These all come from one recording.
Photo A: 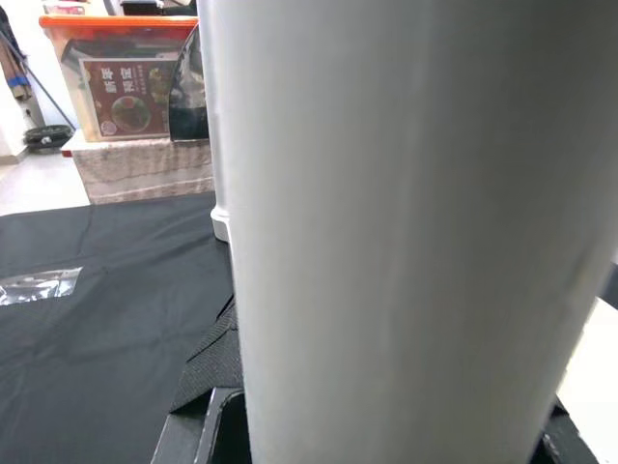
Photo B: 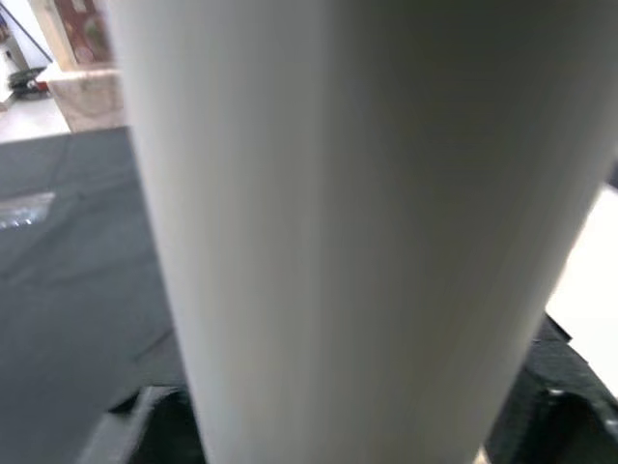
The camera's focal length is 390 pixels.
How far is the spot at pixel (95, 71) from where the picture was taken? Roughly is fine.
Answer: About 91cm.
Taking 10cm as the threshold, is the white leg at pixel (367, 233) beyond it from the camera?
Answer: No.
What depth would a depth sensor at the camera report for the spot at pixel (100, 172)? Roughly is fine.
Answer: About 49cm.
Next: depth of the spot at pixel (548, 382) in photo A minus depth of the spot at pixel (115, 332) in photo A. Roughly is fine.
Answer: About -34cm.
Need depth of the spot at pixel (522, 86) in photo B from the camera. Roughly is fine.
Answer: About 4cm.
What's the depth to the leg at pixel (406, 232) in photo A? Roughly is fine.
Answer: About 4cm.
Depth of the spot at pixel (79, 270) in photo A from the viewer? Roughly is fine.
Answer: About 49cm.
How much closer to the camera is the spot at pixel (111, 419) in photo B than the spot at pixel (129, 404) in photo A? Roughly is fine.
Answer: 26cm.
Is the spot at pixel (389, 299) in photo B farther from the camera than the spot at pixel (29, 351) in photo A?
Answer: No.
